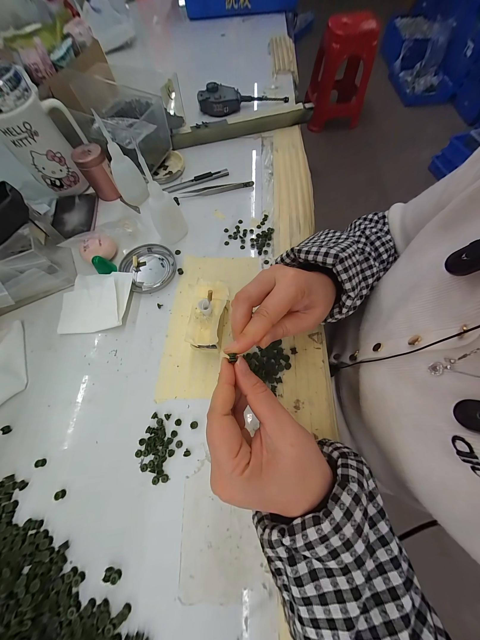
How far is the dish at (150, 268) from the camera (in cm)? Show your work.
Edges: (118, 268), (176, 268)
True size across the line of sight: about 8.4 cm
Apparent size = 176 - 118 = 58 px
Focal length: about 210 px
Depth = focal length * true size / apparent size = 210 * 8.4 / 58 = 30.4 cm
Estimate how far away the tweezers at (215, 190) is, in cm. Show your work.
Edges: (177, 196), (254, 182)
True size across the line of sight: about 13.3 cm
Apparent size = sqrt((254 - 177)^2 + (196 - 182)^2) = 78 px
Depth = focal length * true size / apparent size = 210 * 13.3 / 78 = 35.8 cm
